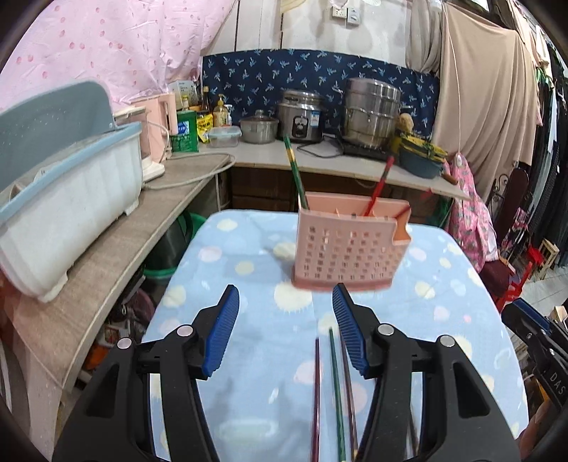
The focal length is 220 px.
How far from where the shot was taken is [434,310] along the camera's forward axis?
308mm

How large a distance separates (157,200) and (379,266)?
48.3cm

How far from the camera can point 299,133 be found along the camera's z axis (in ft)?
3.115

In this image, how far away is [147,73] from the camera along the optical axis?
0.566 m

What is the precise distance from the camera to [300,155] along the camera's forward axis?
84.6 centimetres

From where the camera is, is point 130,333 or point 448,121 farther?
point 448,121

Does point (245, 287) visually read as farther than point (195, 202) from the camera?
No

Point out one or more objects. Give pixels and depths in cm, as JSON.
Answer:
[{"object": "pink perforated plastic utensil holder", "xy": [346, 245], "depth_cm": 29.9}, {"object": "blue cloth-covered table", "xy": [249, 355], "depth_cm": 25.4}, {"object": "countertop", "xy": [319, 165], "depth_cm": 76.7}, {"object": "rice cooker", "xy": [302, 116], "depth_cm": 90.5}]

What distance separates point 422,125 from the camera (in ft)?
3.200

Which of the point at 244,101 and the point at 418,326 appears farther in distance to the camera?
the point at 244,101

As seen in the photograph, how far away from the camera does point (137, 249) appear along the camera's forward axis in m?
0.310

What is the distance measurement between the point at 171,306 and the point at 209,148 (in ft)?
2.484

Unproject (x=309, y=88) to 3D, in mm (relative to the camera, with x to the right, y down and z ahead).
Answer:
(137, -803, 1045)

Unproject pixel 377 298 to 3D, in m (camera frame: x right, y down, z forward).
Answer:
(0.159, 0.116, 0.338)

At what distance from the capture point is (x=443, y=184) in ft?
2.596

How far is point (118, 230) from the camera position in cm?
34.5

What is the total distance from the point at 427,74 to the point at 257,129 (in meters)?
1.125

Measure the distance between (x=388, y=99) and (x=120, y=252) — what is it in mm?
1039
